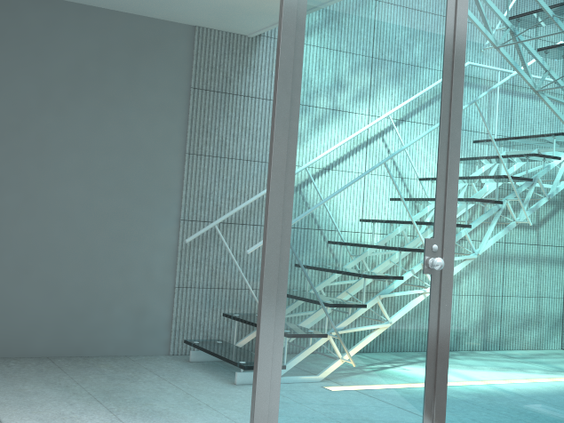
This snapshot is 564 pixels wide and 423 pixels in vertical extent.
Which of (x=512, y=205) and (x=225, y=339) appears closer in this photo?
(x=512, y=205)

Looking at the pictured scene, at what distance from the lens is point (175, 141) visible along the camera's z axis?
4.75 metres

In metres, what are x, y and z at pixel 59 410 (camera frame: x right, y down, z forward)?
(-0.91, 0.81, 3.27)

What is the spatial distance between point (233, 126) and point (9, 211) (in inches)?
56.3

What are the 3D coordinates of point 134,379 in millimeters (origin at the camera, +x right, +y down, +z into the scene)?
(-734, 836, 3972)

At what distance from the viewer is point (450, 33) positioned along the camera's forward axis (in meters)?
3.21

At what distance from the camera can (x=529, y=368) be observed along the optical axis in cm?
343

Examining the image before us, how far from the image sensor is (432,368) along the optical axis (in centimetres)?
319

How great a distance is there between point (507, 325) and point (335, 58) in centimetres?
137

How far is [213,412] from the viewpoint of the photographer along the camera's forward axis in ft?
11.2

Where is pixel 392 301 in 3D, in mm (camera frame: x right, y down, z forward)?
(430, 351, 3092)

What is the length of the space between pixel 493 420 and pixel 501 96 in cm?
137

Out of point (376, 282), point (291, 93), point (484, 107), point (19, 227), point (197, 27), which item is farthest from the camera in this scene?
point (197, 27)

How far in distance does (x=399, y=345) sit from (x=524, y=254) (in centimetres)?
74

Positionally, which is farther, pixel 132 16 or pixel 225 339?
pixel 225 339

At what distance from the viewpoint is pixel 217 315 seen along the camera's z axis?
488cm

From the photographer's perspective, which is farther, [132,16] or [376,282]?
[132,16]

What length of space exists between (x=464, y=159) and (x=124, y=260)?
2.22 metres

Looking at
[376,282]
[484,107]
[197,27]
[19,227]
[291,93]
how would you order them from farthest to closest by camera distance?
[197,27], [19,227], [484,107], [376,282], [291,93]

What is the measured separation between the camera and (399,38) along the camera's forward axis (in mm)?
3090

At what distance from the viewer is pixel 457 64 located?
127 inches

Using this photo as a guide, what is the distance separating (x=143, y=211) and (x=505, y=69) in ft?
7.52

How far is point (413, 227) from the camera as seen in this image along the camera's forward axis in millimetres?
3136
